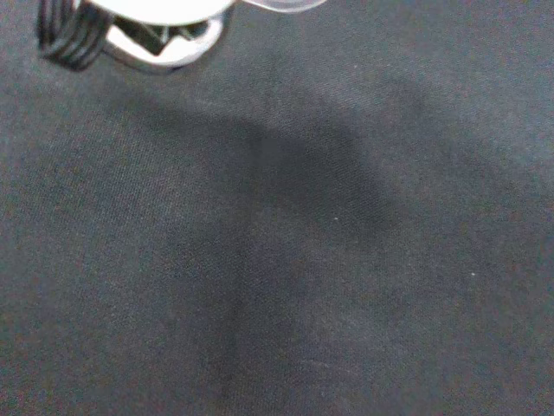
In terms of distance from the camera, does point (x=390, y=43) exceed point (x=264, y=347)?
yep

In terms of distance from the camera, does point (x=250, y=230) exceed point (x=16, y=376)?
yep

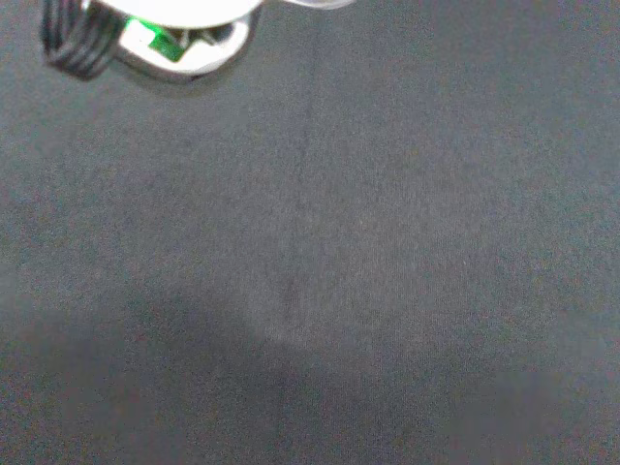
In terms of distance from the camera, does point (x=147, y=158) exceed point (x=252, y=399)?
yep

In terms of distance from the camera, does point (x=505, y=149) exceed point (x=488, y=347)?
yep

